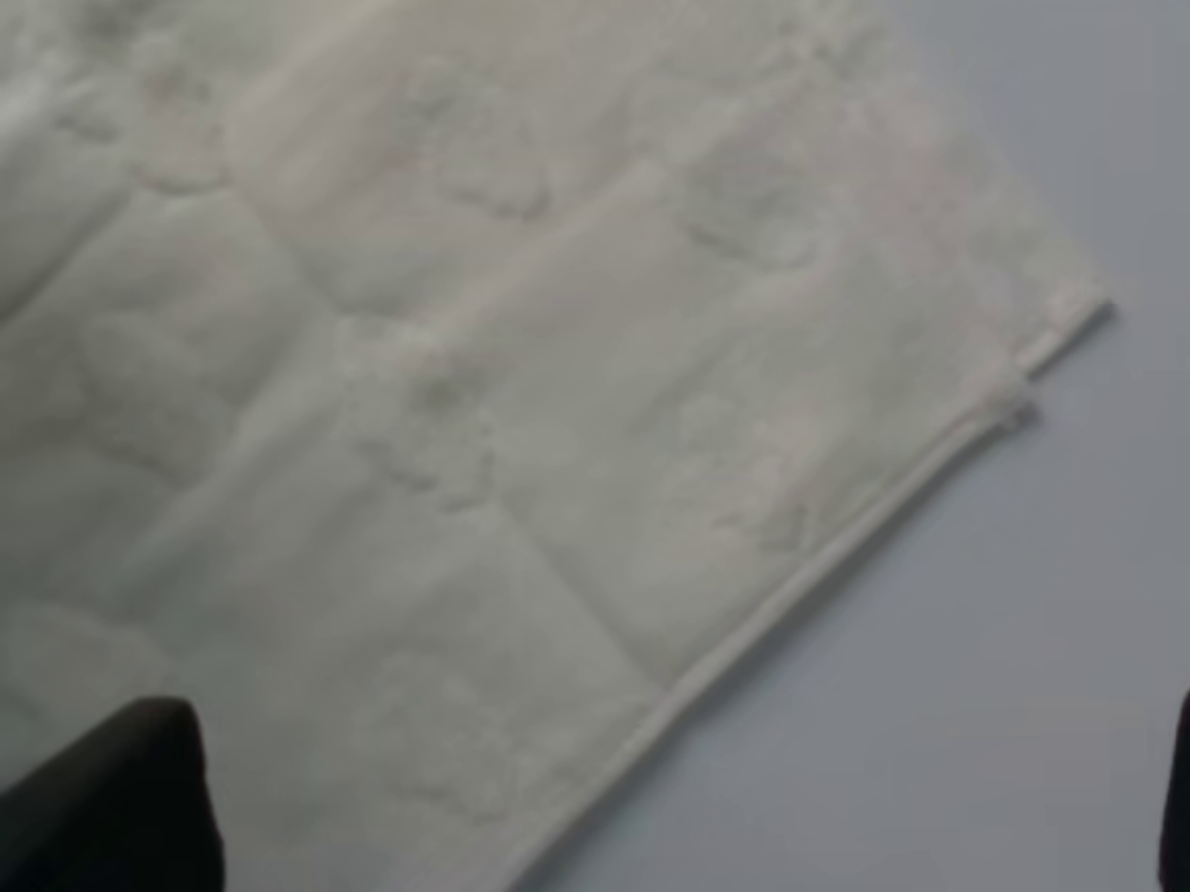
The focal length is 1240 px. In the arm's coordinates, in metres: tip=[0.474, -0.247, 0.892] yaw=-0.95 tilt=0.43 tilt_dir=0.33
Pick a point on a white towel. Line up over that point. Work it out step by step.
White towel: at (501, 288)
Going straight down, the gripper lands at: (554, 552)
Offset right in the picture ≈ -0.012 m
Offset up in the picture ≈ 0.058 m
Picture right, in the arm's axes = (cos(yaw), sin(yaw)) = (cos(-0.95), sin(-0.95)) = (0.582, -0.813)
Picture up, in the arm's axes = (-sin(yaw), cos(yaw)) = (0.813, 0.582)
Move = offset right * picture right + offset up * picture up = -0.012 * (0.582, -0.813) + 0.058 * (0.813, 0.582) = (0.040, 0.044) m
Target = tip + move = (0.474, -0.247) + (0.040, 0.044) = (0.514, -0.203) m
Distance to move = sqrt(0.040^2 + 0.044^2) = 0.059 m
Lined up before the move (within 0.02 m)? 0.059 >= 0.02, so no
